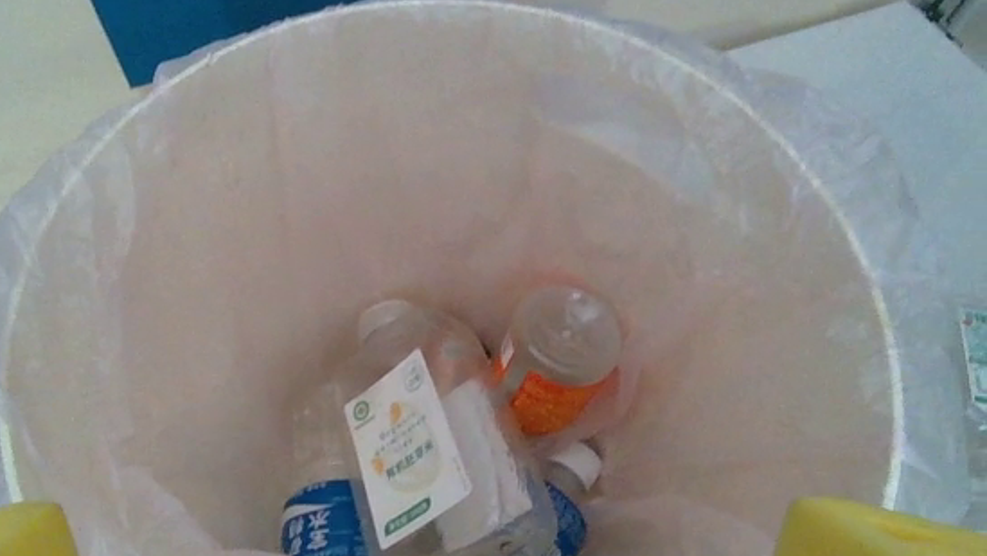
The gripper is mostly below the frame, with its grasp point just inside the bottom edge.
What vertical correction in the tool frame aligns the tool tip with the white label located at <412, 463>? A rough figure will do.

17 cm down.

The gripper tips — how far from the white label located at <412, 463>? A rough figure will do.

27 cm.

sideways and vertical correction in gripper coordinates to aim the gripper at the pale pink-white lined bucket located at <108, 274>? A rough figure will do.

10 cm left / 3 cm down.

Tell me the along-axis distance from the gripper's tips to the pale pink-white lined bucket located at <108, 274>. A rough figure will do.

14 cm.

